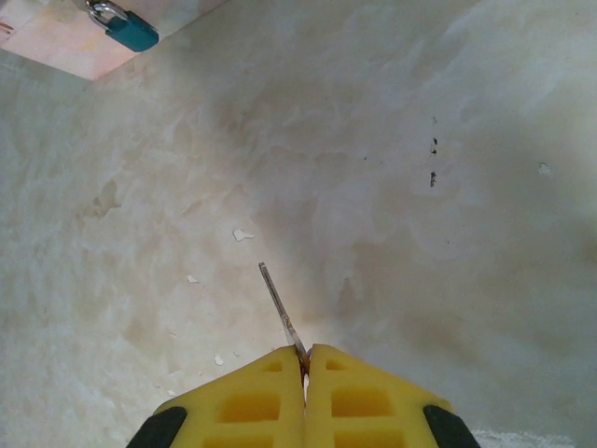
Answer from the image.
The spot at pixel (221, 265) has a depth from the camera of 23 centimetres.
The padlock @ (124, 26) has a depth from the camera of 24 centimetres.
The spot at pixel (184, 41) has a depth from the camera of 26 centimetres.
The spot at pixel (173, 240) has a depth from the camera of 25 centimetres.
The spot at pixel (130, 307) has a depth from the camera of 28 centimetres.
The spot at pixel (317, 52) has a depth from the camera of 19 centimetres.
